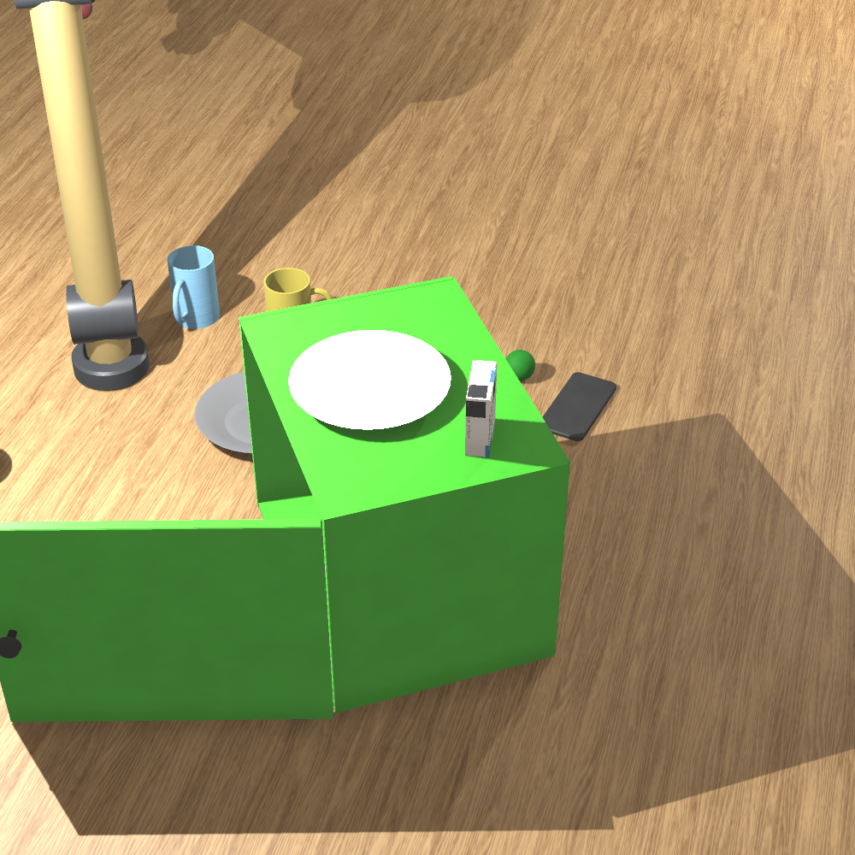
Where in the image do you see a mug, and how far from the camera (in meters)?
[193, 286], 2.399 meters

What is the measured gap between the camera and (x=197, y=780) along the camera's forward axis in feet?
5.801

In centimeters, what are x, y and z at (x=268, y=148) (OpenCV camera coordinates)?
(-30.0, -52.8, 289.7)

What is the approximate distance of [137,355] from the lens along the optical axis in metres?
2.338

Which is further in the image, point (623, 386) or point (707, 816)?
point (623, 386)

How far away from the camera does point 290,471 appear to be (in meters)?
2.105

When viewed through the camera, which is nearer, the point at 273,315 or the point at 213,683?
the point at 213,683

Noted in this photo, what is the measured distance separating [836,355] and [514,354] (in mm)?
513

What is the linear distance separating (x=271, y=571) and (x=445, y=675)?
1.014ft

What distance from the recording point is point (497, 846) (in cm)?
169.9

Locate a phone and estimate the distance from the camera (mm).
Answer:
[578,405], 2285 mm

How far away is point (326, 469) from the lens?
1704 mm

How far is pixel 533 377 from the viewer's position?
2.351 meters

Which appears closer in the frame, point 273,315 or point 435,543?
point 435,543

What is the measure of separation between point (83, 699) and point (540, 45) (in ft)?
6.323

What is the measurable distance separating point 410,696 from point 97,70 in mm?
1789

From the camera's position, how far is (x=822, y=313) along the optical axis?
2.481 meters

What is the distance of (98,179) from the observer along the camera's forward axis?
2.160 meters

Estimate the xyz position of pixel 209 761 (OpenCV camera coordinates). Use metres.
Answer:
(-0.255, 0.390, 1.789)
